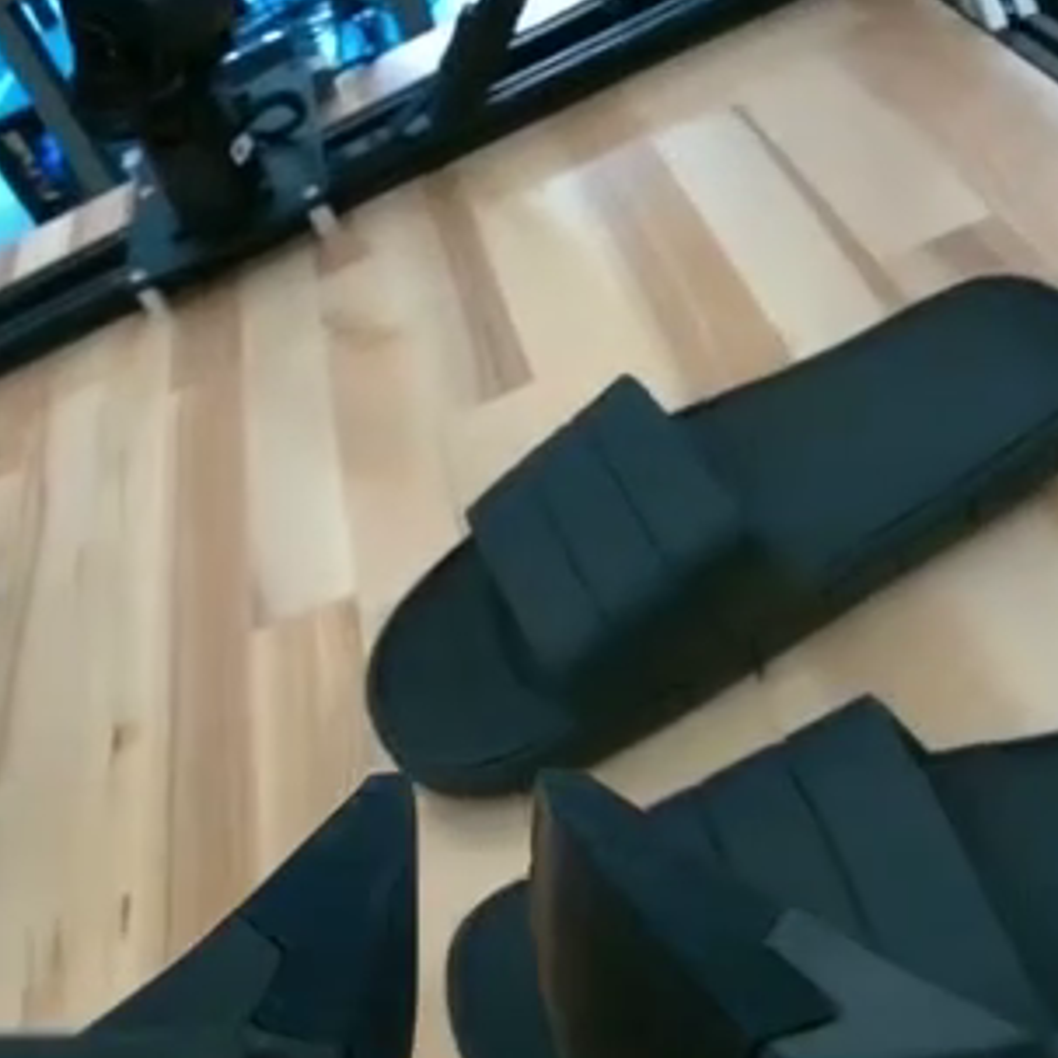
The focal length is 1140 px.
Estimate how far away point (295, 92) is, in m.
0.62
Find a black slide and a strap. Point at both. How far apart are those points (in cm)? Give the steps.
Black slide: pixel (686, 532), depth ≈ 29.8 cm
Strap: pixel (605, 522), depth ≈ 31.4 cm
Offset in the image plane ≈ 1.8 cm
Depth offset = 31.4 - 29.8 = 1.6 cm
Total distance = sqrt(offset in the image plane^2 + depth offset^2) = sqrt(1.8^2 + 1.6^2) = 2.4 cm
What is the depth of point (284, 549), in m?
0.46
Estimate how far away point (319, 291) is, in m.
0.59
